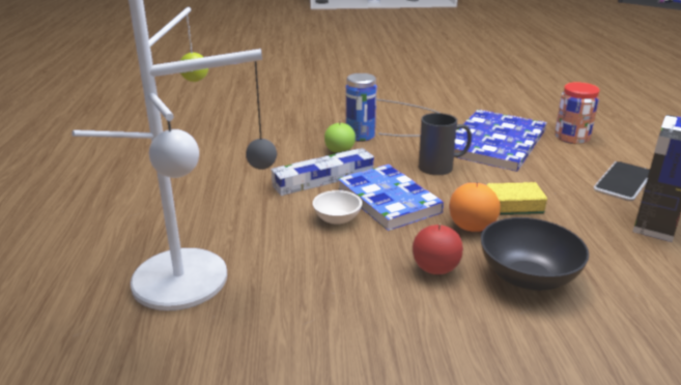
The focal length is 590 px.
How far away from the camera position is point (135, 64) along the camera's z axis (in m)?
1.830

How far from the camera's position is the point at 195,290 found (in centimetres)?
84.4

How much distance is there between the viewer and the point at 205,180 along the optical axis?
116.2cm

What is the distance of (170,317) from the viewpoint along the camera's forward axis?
815mm

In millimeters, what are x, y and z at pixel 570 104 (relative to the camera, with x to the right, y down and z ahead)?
(494, -190, 1271)

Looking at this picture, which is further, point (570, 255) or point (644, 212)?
point (644, 212)

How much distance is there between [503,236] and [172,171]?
0.524 metres

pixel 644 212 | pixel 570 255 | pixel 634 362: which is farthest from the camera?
pixel 644 212

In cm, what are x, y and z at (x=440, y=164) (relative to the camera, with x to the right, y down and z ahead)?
(19.6, -5.6, 116.7)

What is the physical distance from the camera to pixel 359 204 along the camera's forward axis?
1.029m

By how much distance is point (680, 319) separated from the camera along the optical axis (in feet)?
2.659

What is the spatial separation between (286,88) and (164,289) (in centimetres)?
90.2

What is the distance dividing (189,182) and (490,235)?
1.913 ft

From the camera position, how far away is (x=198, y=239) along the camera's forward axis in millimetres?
981

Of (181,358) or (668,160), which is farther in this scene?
(668,160)

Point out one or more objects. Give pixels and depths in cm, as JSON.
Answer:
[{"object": "jar", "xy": [361, 106], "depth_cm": 127.4}, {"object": "ball", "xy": [261, 153], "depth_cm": 78.7}, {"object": "sponge", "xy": [519, 198], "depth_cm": 103.4}, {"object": "mug", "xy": [440, 143], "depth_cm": 114.5}]

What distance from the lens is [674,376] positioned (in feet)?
2.368

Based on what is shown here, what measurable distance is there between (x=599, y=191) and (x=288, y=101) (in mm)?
791
